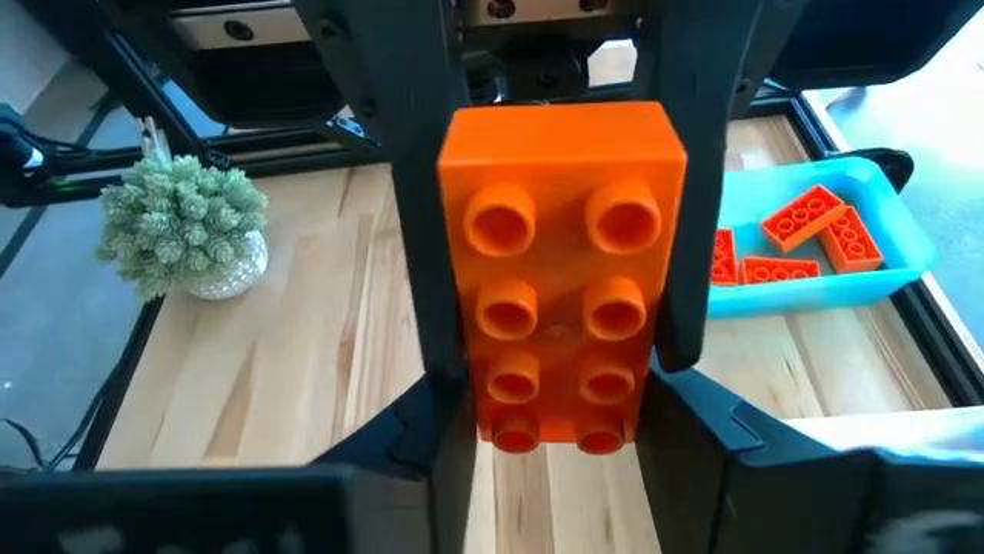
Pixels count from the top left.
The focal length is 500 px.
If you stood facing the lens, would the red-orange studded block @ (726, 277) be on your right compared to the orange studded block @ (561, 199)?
no
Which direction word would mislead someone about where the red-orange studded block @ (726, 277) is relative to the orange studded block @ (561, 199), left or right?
left
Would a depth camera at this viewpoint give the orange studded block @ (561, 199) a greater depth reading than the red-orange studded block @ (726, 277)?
no
